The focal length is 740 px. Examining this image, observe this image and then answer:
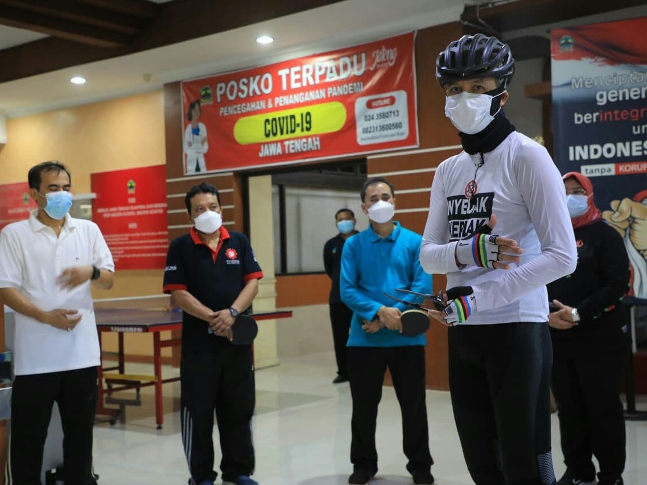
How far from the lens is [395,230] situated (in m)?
4.13

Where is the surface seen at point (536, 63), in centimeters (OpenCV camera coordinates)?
(221, -185, 773)

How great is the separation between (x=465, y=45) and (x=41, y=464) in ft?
8.92

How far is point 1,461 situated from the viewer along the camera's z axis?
3.45 meters

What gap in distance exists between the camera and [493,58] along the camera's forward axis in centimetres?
195

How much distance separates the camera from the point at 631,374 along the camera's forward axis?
5.65 meters

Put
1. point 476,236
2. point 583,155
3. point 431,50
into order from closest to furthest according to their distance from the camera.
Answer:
point 476,236
point 583,155
point 431,50

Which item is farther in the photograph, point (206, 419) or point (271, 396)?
point (271, 396)

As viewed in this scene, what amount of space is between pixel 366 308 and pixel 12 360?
1792mm

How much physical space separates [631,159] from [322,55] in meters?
3.45

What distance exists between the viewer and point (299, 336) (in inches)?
391

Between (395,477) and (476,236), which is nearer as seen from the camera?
(476,236)

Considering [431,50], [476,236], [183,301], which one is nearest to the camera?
[476,236]

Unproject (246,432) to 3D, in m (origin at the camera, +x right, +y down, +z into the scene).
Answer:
(-0.42, 1.03, 4.01)

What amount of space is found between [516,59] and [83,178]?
19.7 feet

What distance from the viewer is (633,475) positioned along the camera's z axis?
4.17m

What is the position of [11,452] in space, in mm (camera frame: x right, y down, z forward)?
(-1402, 944, 3296)

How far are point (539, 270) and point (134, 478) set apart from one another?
3.33m

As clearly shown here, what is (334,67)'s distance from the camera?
25.3ft

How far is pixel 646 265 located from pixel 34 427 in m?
4.45

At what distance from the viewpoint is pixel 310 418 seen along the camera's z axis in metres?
5.98

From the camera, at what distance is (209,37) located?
7.52 meters
